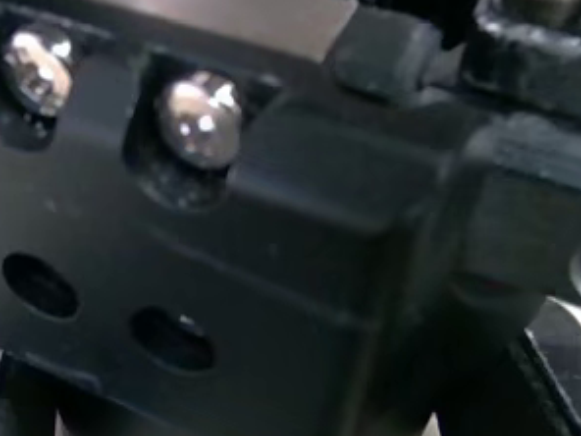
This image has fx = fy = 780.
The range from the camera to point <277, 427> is 52 mm.
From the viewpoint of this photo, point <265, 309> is 48 mm away.
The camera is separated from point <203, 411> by 53 mm.
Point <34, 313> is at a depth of 53 mm.
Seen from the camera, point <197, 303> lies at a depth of 49 mm.
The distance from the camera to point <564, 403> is 67 mm.
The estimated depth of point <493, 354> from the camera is 69 mm.
